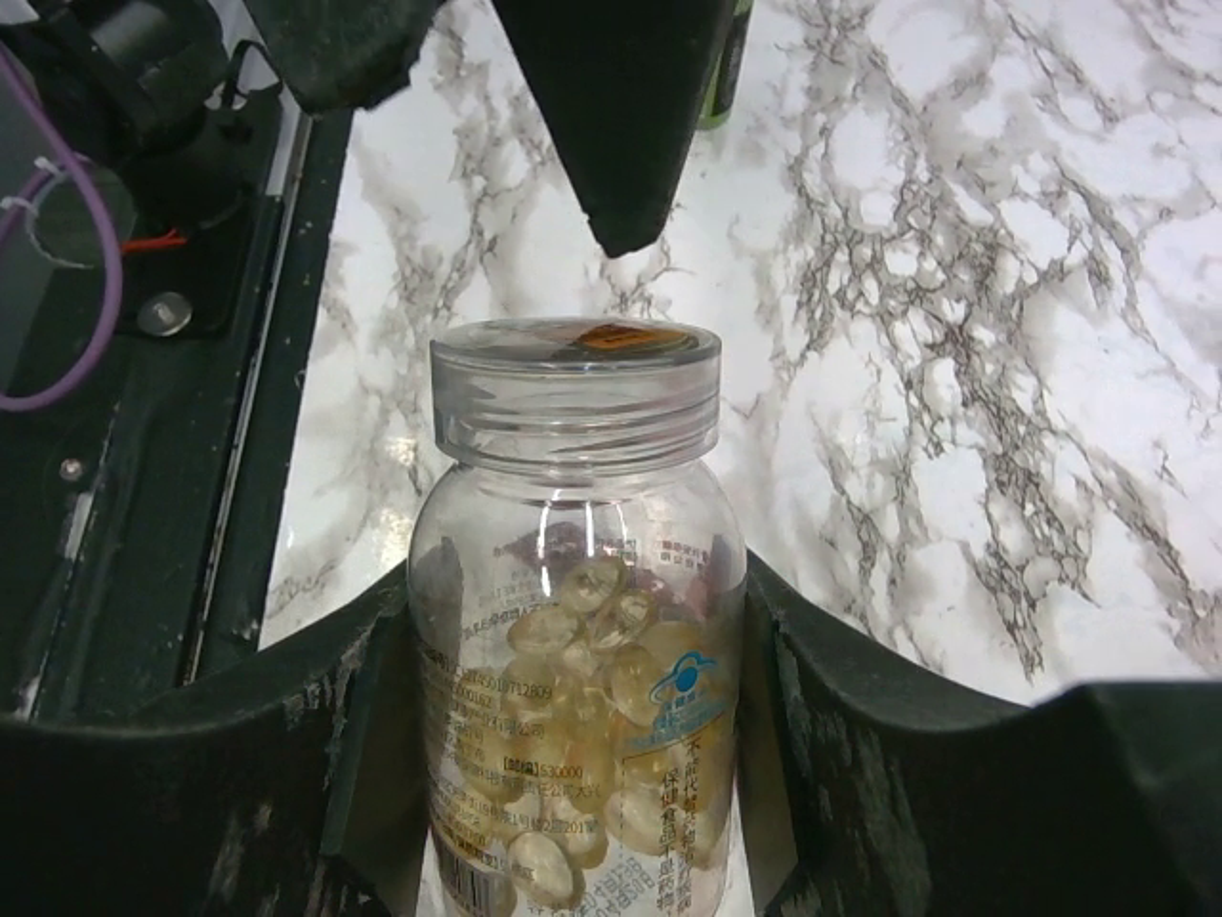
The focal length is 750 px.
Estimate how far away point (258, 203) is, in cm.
47.2
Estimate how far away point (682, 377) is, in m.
0.090
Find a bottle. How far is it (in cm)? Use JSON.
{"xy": [579, 558], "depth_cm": 9.1}
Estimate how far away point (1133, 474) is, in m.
0.413
